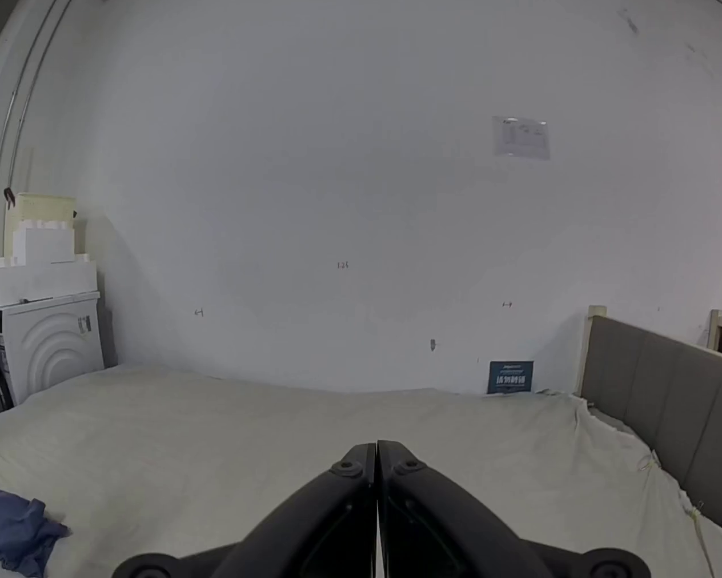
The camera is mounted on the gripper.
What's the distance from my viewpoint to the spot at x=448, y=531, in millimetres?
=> 55 millimeters.
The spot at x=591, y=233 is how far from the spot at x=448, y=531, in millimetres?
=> 1335 millimeters.
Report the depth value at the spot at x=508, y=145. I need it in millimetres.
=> 1061 millimeters.
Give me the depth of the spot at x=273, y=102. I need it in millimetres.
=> 1182 millimeters.
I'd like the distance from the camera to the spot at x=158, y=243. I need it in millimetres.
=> 1316 millimeters.
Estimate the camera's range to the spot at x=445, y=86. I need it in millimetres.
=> 1076 millimeters.
